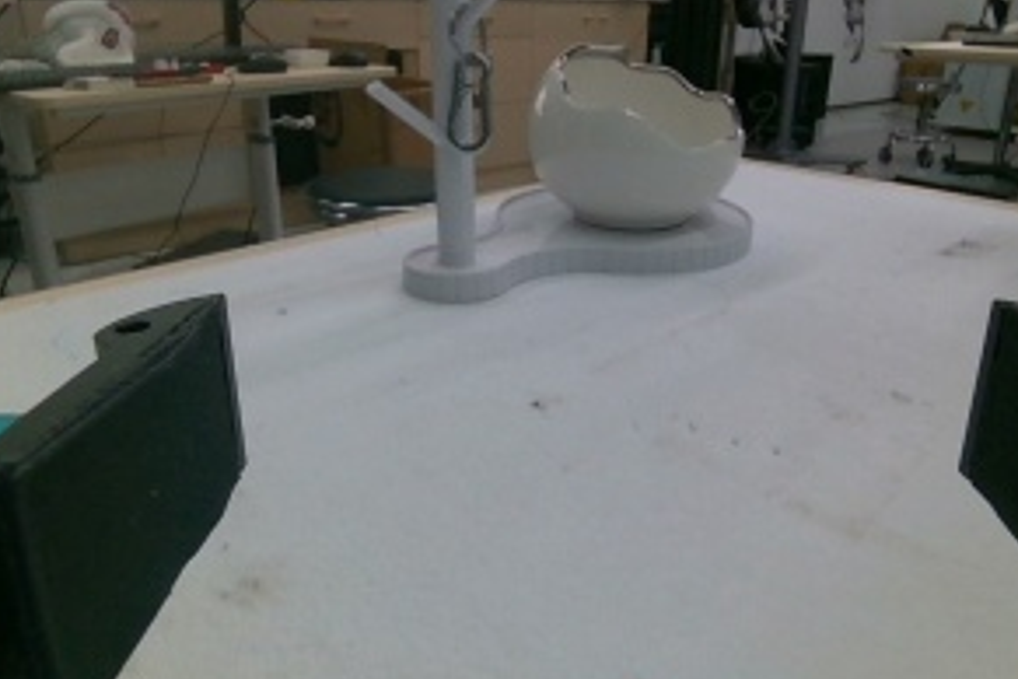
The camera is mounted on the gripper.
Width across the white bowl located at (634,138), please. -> around 122 mm
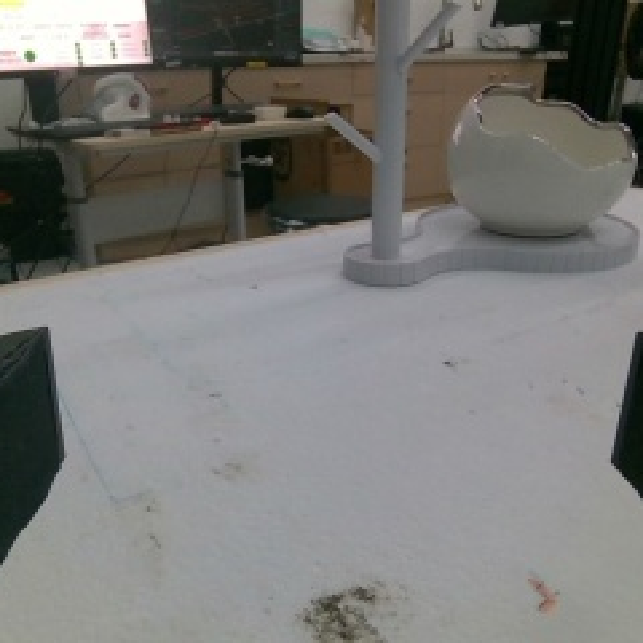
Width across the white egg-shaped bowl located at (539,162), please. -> around 125 mm
